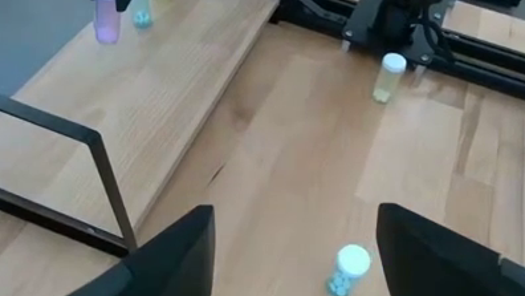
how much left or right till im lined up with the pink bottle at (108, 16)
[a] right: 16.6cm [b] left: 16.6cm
[b] left: 16.6cm
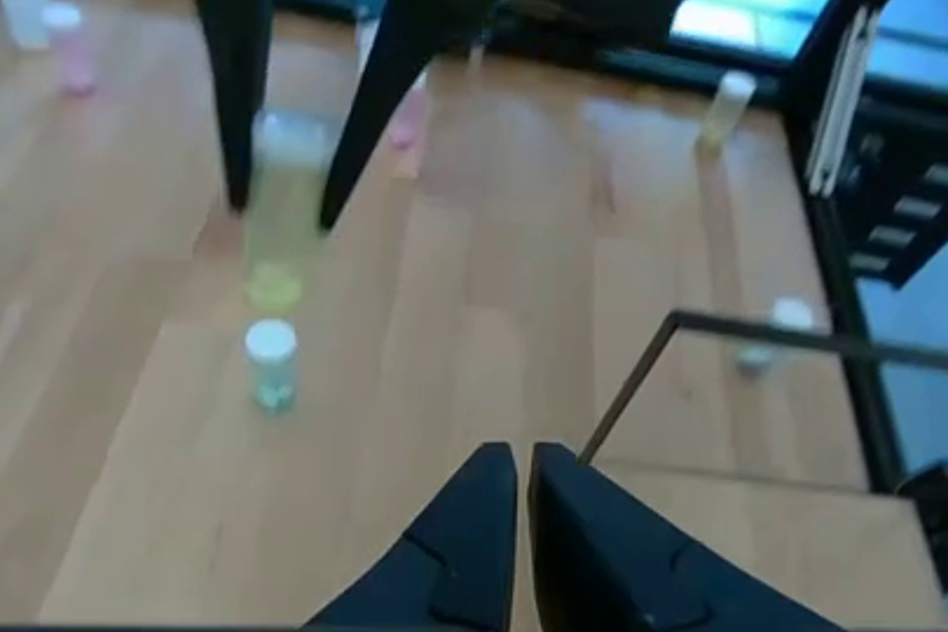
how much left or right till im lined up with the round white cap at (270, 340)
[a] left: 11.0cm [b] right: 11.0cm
[a] left: 11.0cm
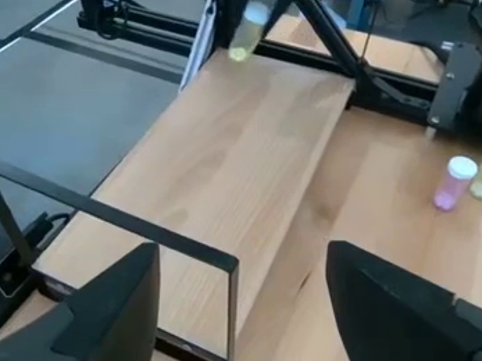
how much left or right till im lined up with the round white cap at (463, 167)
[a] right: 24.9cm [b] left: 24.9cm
[a] right: 24.9cm
